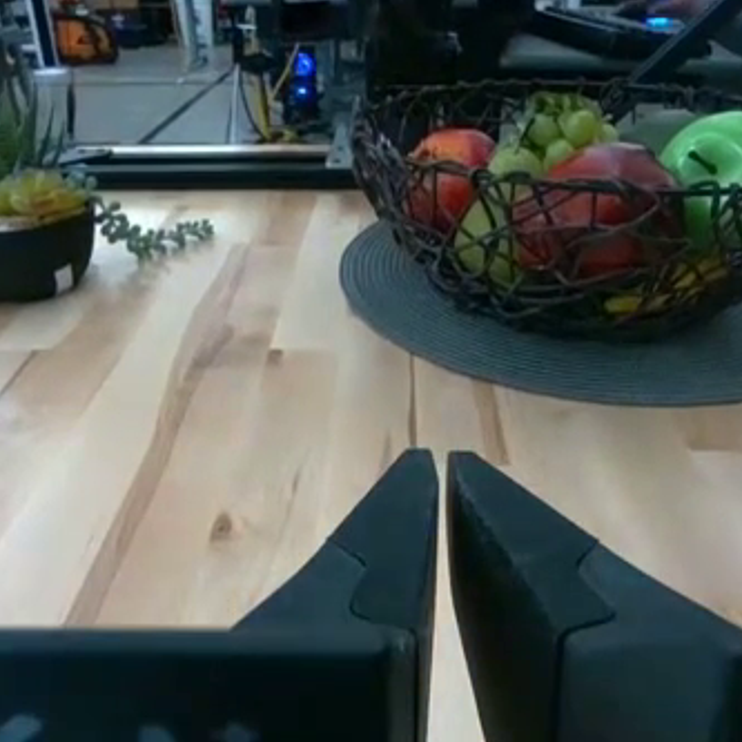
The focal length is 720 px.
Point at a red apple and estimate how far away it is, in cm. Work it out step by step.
Position in the image: (564, 221)
Edges: (520, 210), (665, 210)
Span in the image = 665 - 520 = 145 px
Actual span ≈ 7.6 cm
Distance from the camera = focal length * actual span / span in the image = 720 * 7.6 / 145 = 37.7 cm
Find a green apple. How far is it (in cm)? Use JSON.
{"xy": [734, 150], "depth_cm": 41.3}
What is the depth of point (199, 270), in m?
0.580
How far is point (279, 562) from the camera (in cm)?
31.5
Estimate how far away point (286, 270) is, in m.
0.576
